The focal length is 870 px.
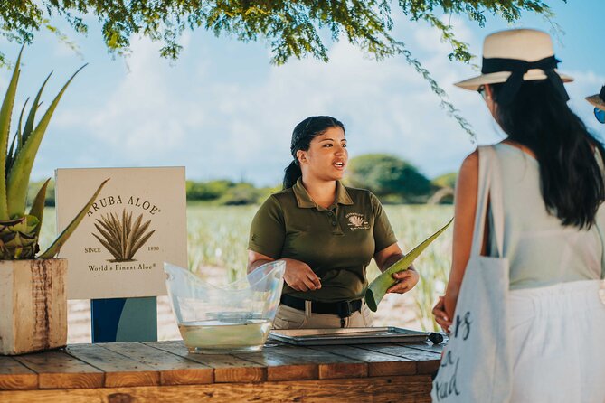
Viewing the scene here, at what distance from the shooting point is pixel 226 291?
265 cm

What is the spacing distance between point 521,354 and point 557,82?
642 mm

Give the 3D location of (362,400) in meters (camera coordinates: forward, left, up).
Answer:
(2.51, -0.17, -0.58)

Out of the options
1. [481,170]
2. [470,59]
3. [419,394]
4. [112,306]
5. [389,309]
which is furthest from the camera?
[389,309]

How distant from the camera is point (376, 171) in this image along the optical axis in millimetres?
18953

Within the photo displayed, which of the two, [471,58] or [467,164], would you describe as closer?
[467,164]

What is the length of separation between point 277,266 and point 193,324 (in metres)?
0.32

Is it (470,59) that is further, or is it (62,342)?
(470,59)

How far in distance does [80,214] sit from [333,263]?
1.09 m

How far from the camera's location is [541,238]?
195 cm

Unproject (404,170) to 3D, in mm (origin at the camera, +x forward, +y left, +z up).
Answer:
(18781, -2212, 675)

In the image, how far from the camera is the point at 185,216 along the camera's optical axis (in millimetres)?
3646

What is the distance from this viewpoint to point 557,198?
1935mm

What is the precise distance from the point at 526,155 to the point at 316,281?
4.47 ft

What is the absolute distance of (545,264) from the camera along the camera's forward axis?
6.40 ft

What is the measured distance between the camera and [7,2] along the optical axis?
13.8 feet

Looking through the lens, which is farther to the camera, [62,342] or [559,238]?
[62,342]

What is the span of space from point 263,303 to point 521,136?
1.04m

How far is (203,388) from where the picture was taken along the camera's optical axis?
7.95ft

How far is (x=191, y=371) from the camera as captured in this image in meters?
2.39

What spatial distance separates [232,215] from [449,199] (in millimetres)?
4804

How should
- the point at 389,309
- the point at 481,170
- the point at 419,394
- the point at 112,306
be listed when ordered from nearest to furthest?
1. the point at 481,170
2. the point at 419,394
3. the point at 112,306
4. the point at 389,309

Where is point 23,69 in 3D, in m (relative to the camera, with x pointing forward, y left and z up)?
(3.98, 1.28, 0.61)
